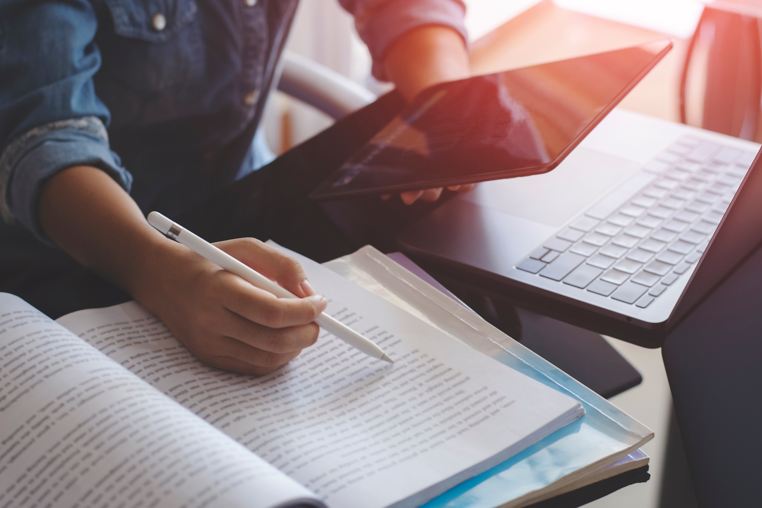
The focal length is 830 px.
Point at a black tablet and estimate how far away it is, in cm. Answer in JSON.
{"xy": [493, 126], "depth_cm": 56.5}
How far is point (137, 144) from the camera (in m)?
0.736
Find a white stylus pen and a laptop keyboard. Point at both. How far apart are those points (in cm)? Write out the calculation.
White stylus pen: pixel (260, 283), depth: about 45.2 cm
Laptop keyboard: pixel (646, 226), depth: about 57.5 cm
Difference in the image plane: about 25.2 cm
Depth difference = 57.5 - 45.2 = 12.3 cm
Distance = sqrt(difference in the image plane^2 + depth difference^2) = sqrt(25.2^2 + 12.3^2) = 28.0 cm
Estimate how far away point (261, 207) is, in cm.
62.3
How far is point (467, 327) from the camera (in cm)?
48.8
